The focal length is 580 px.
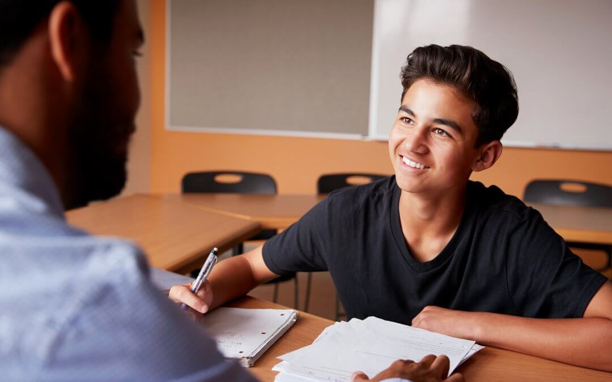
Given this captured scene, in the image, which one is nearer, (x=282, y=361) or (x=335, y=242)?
(x=282, y=361)

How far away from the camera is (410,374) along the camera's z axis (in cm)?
88

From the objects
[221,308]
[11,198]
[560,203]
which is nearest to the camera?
[11,198]

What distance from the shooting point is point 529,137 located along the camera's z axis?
12.8 feet

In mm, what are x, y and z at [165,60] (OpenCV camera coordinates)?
(-1093, -1016, 4539)

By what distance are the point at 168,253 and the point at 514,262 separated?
3.21ft

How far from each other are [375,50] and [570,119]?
1365mm

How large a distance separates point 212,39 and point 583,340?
378 cm

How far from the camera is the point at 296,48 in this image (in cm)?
423

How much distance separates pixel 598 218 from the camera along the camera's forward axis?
98.7 inches

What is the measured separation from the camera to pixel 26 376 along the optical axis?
0.41 m

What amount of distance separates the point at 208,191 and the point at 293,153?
4.80 ft

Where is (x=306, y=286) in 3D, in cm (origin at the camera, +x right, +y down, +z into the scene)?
(1, 62, 380)

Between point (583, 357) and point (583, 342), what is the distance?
28 mm

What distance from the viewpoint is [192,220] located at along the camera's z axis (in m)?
2.19

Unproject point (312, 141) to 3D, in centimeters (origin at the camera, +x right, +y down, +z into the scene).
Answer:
(5, -37, 435)

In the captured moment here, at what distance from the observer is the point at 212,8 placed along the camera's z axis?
14.3 ft

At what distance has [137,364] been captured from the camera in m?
0.44

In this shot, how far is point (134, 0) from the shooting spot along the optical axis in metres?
0.56

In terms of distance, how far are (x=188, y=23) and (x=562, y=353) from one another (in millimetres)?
3918

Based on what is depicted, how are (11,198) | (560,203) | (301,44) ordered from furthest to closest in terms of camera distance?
1. (301,44)
2. (560,203)
3. (11,198)
